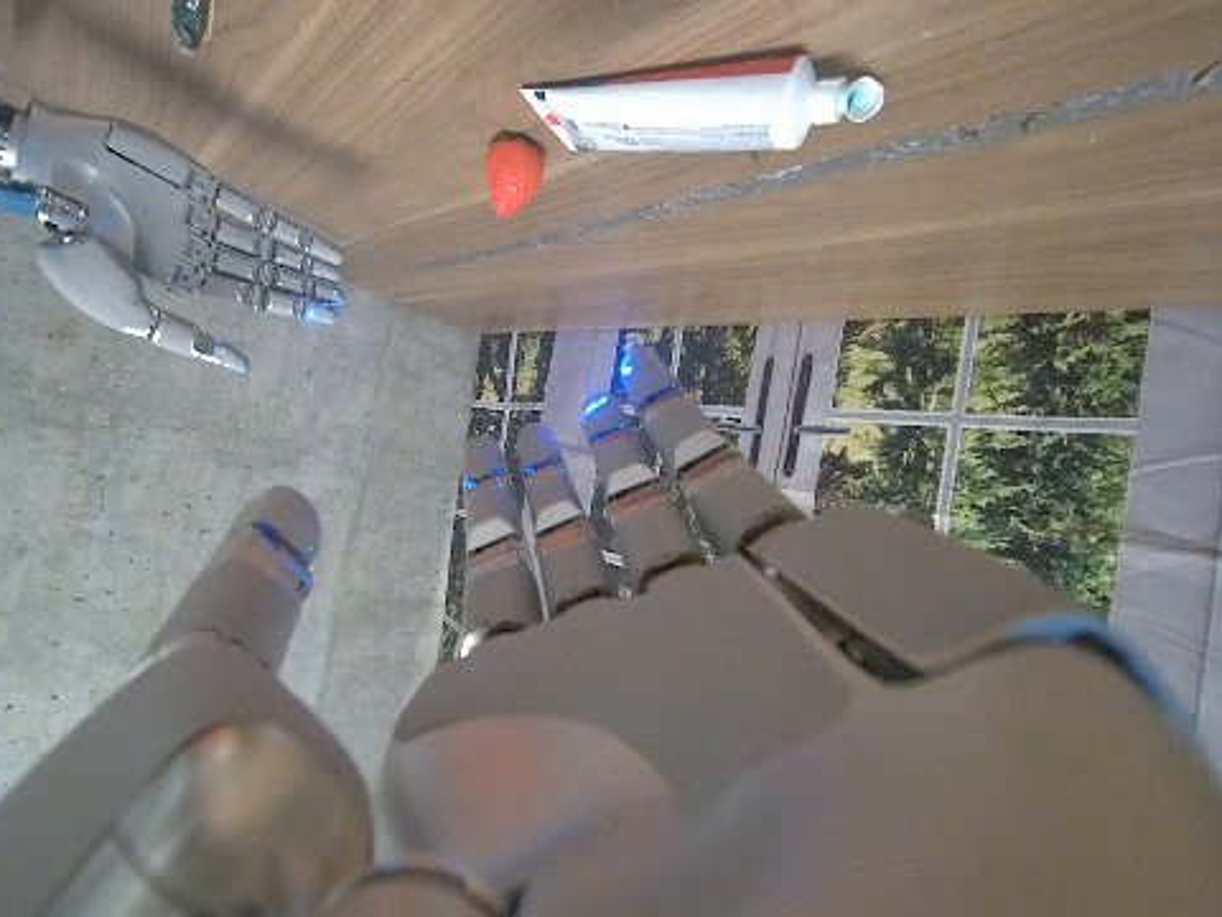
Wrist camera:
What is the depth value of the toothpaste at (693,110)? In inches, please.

11.6 inches

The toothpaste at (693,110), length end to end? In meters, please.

0.185 meters

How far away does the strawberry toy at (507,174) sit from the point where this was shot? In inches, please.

15.7 inches

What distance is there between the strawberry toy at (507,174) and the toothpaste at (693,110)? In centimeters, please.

15.0 centimeters

